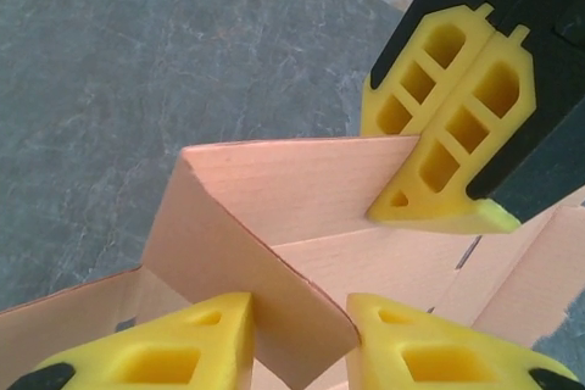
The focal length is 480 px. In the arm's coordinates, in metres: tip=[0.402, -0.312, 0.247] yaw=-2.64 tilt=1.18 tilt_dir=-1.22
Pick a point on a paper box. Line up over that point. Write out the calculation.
Paper box: pixel (262, 218)
Spot straight below the gripper: (298, 315)
Offset right in the picture ≈ -0.006 m
Offset up in the picture ≈ 0.024 m
Picture right, in the arm's axes = (cos(yaw), sin(yaw)) = (cos(-2.64), sin(-2.64)) = (-0.877, -0.481)
Picture up, in the arm's axes = (-sin(yaw), cos(yaw)) = (0.481, -0.877)
Move = offset right * picture right + offset up * picture up = -0.006 * (-0.877, -0.481) + 0.024 * (0.481, -0.877) = (0.017, -0.018) m
Goal = tip + move = (0.402, -0.312) + (0.017, -0.018) = (0.419, -0.330) m
Distance to move = sqrt(0.017^2 + (-0.018)^2) = 0.025 m
Lined up before moving (within 0.02 m)? 0.025 >= 0.02, so no
